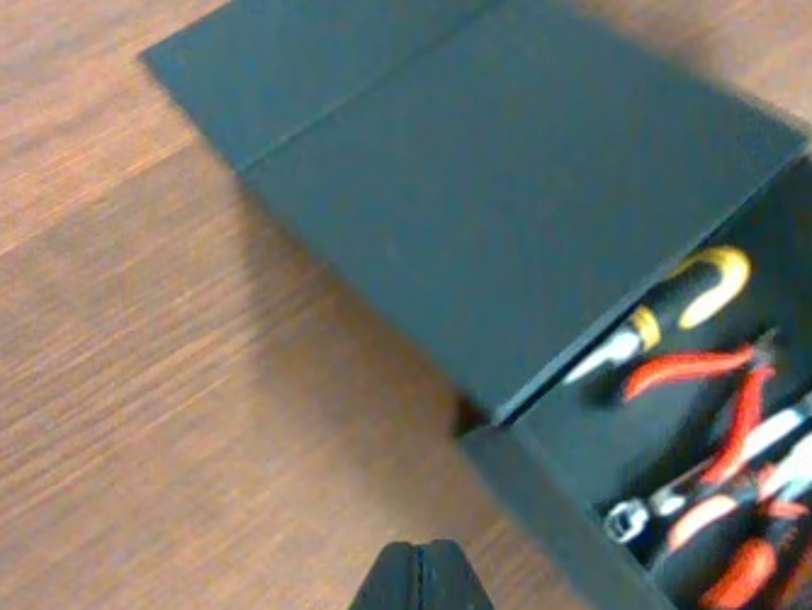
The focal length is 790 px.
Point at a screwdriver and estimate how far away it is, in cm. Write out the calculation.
Position in the image: (708, 278)
Endpoints: (608, 365), (741, 251)
Size in the image = √((741 − 608)² + (365 − 251)²) = 175 px
Real size ≈ 8.9 cm
Distance = focal length × real size / size in the image = 790 × 8.9 / 175 = 40.2 cm
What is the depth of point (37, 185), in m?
0.367
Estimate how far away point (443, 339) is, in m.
0.316
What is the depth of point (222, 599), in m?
0.339
